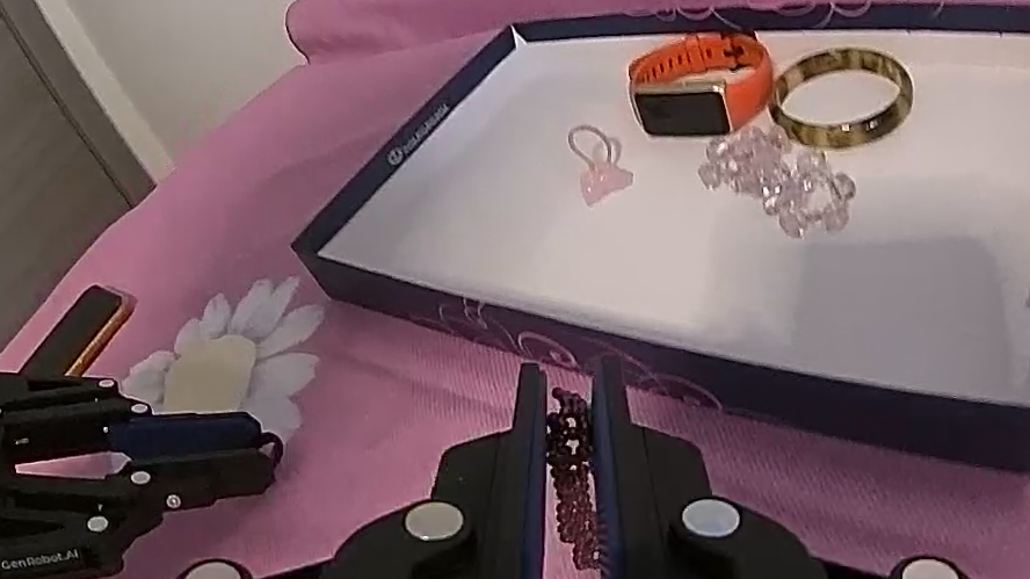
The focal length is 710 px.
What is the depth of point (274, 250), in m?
0.370
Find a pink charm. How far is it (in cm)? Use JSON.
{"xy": [607, 178], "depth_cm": 30.2}
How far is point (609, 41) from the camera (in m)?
0.367
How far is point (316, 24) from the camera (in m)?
0.628
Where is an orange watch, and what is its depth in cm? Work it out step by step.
Pixel: (672, 89)
Opposite edges: (630, 84), (771, 84)
Apparent size = 771 - 630 = 141 px
Physical size ≈ 6.1 cm
Depth = focal length * physical size / apparent size = 710 * 6.1 / 141 = 30.7 cm
